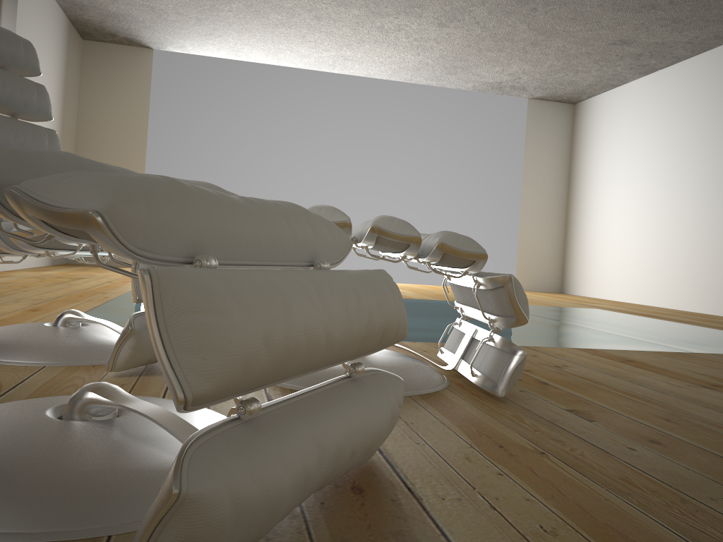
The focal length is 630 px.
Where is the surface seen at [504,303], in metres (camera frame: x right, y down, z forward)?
(0.34, 0.12, 1.48)

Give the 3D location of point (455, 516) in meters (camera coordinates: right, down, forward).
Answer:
(0.12, 0.34, 0.79)

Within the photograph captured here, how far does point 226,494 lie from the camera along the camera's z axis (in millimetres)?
554

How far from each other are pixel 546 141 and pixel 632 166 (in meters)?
1.41

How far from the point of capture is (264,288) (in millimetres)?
617

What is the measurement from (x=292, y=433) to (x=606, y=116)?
754 cm

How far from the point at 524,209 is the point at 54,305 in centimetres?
627

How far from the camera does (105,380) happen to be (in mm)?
1413

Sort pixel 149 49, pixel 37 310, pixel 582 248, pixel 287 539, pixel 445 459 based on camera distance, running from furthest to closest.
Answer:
pixel 582 248, pixel 149 49, pixel 37 310, pixel 445 459, pixel 287 539

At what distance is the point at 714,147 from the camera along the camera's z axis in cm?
570

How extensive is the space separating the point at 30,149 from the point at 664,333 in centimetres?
349

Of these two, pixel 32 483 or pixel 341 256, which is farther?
pixel 341 256

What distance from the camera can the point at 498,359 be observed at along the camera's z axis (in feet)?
4.91

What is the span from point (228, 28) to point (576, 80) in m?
3.86

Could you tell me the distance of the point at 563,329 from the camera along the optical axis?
3.28 meters

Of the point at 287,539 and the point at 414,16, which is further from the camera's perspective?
the point at 414,16

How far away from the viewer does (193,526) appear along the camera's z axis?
52cm

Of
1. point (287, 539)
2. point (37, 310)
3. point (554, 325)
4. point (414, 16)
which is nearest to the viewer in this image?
point (287, 539)

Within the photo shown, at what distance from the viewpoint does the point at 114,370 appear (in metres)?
1.44

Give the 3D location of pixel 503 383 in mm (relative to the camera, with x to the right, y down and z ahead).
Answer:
(330, 305, 1453)

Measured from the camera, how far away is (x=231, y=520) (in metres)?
0.56

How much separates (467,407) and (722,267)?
5.07m

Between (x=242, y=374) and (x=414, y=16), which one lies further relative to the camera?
(x=414, y=16)
